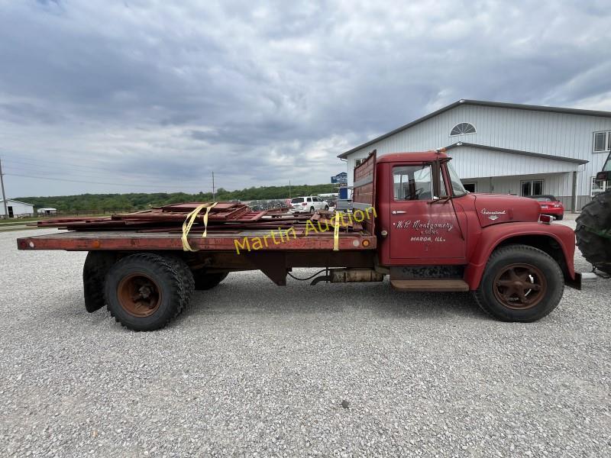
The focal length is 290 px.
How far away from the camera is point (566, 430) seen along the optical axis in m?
2.01

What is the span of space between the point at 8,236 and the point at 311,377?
70.8 ft

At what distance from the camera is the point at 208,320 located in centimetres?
388

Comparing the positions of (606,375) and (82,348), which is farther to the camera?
(82,348)

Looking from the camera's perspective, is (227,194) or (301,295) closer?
(301,295)

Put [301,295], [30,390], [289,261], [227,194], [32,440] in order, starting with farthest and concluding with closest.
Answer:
[227,194] > [301,295] > [289,261] > [30,390] > [32,440]

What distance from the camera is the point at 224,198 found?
54.7 metres

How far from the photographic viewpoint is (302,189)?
70000 mm

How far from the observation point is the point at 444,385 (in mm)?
2482

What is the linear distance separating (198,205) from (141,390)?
2607 millimetres

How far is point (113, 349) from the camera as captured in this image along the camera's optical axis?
3.21 m

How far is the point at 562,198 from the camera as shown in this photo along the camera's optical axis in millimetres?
20375

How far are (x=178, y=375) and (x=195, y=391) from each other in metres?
0.33

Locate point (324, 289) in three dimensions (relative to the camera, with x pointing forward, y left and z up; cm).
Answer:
(497, -33, -104)

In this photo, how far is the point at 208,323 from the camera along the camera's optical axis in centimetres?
379

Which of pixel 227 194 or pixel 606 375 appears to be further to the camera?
pixel 227 194

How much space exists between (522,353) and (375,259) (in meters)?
1.82

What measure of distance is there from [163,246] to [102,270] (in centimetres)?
117

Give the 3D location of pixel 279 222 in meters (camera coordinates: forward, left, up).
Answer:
(4.52, 0.41, 0.10)

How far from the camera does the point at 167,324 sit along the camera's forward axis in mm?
3715

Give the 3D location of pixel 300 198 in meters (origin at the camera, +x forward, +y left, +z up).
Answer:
(28.20, 0.48, 2.93)

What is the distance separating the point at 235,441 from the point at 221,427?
0.18 meters

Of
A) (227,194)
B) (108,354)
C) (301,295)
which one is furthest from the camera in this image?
(227,194)
